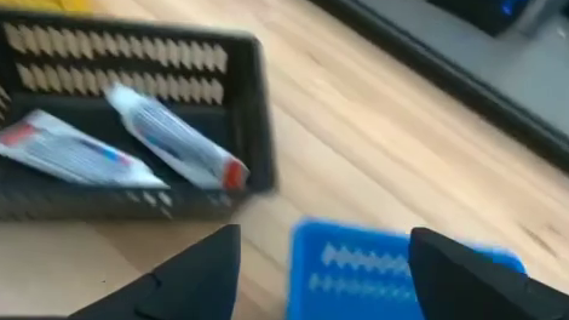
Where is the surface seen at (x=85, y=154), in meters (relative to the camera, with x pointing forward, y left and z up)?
(0.213, 0.106, 0.003)

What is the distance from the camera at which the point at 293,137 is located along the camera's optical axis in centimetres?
27.4

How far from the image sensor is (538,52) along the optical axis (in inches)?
86.96

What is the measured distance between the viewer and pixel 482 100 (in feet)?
1.088

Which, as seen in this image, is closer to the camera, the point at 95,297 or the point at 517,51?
the point at 95,297

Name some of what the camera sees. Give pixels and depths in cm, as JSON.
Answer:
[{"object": "blue bin", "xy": [397, 304], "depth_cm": 20.8}]

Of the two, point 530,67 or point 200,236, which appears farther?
point 530,67

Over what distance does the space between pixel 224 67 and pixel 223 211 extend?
0.096 m

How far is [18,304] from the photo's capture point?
178 mm

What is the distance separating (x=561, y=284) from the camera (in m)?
0.251

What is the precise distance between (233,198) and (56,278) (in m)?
0.094

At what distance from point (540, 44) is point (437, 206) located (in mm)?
2544

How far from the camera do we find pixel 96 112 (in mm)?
247

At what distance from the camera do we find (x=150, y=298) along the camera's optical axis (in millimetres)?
65

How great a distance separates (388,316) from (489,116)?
212mm

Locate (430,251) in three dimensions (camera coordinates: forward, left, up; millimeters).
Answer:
(90, -34, -21)

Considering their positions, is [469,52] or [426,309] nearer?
[426,309]

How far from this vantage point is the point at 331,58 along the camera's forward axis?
0.336 meters
